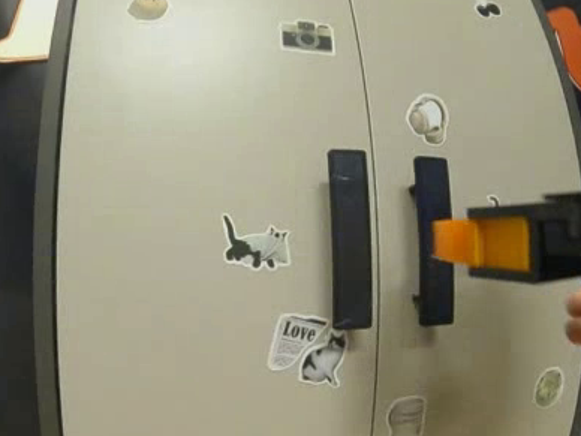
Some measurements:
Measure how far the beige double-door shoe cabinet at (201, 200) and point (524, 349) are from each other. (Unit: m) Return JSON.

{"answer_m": 0.338}

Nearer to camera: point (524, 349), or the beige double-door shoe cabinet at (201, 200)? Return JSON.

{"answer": "beige double-door shoe cabinet at (201, 200)"}

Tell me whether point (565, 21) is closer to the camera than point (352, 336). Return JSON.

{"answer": false}

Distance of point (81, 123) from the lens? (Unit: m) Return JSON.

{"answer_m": 0.329}

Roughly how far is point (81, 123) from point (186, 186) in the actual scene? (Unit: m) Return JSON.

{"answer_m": 0.098}

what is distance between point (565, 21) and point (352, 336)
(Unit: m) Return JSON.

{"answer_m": 1.017}

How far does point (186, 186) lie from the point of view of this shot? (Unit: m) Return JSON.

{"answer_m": 0.345}

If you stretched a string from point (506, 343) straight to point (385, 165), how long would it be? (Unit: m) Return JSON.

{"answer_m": 0.217}

